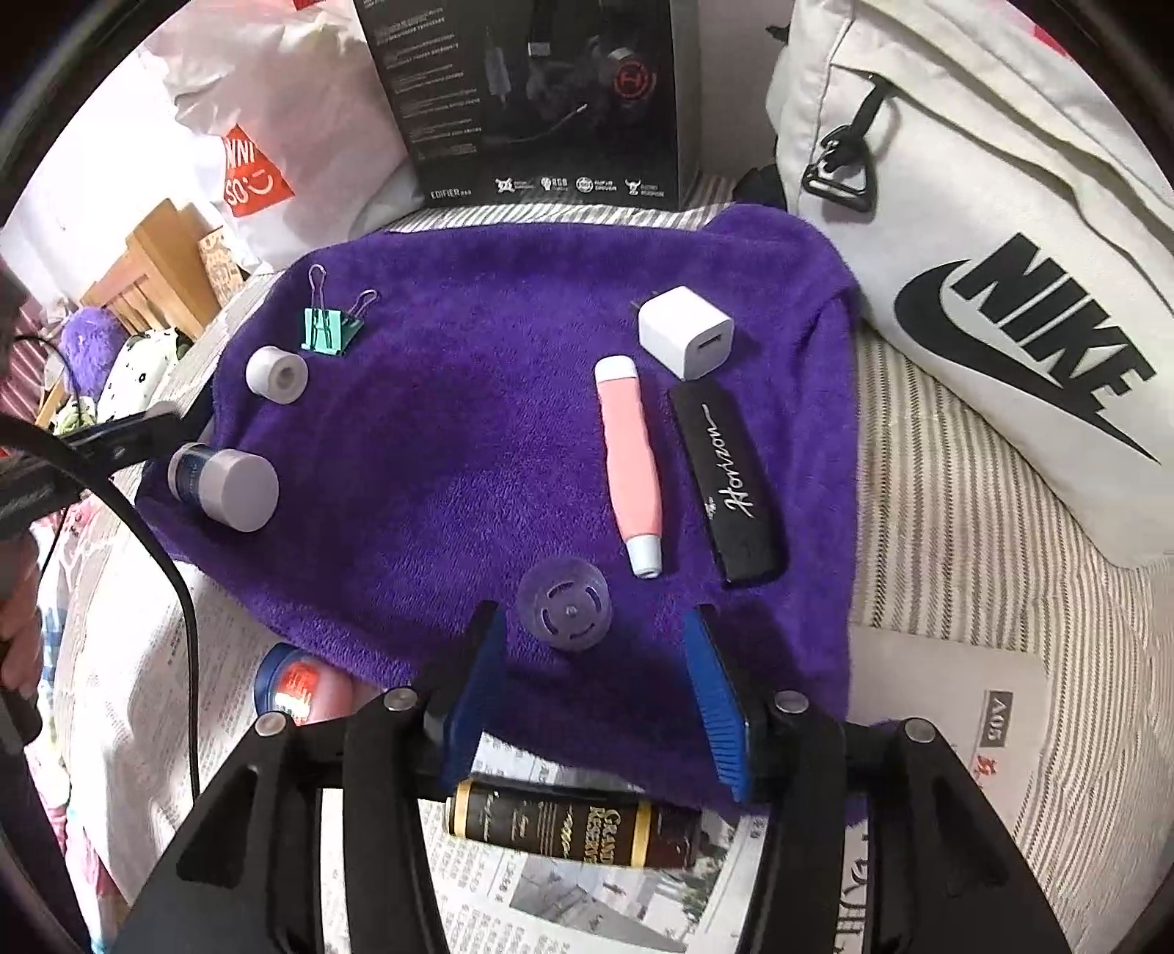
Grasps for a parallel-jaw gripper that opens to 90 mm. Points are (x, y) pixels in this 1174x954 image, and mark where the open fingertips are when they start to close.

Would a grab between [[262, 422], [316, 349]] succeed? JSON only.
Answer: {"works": true}

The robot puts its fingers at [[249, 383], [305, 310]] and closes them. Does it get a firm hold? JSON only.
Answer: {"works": false, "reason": "misses"}

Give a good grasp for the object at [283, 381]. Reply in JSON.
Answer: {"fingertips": [[249, 429], [311, 341]]}

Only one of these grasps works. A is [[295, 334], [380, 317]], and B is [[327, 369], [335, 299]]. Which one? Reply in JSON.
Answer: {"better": "A", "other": "slips"}

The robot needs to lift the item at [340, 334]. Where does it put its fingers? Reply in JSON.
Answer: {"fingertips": [[300, 333], [363, 332]]}

